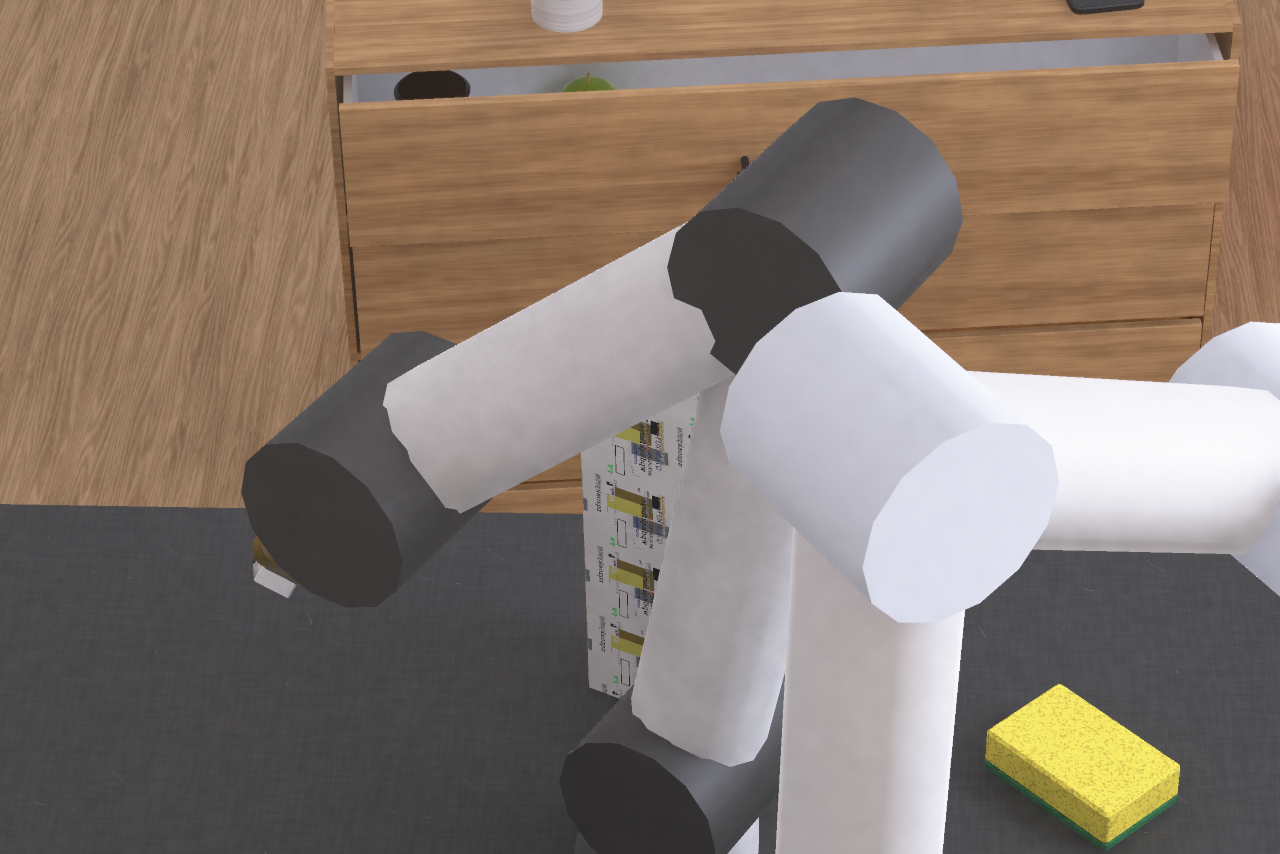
Operator: In this picture, how far from the camera is the sponge @ (x=1082, y=767)?
Robot: 2.22 metres
Operator: Estimate the true distance between the sponge @ (x=1082, y=767) and the spot at pixel (x=831, y=399).
Robot: 0.67 metres
Operator: I want to know how far the spot at pixel (x=1153, y=286) is from the camera.
Robot: 3.57 metres
Operator: Okay, the spot at pixel (x=1257, y=663) versus the spot at pixel (x=576, y=497): which one's closer to the camera?
Robot: The spot at pixel (x=1257, y=663)
Operator: delta depth the spot at pixel (x=1034, y=735) vs the spot at pixel (x=367, y=591)?
Robot: 0.31 metres
Operator: i need the depth for the spot at pixel (x=831, y=399)
Robot: 1.62 metres
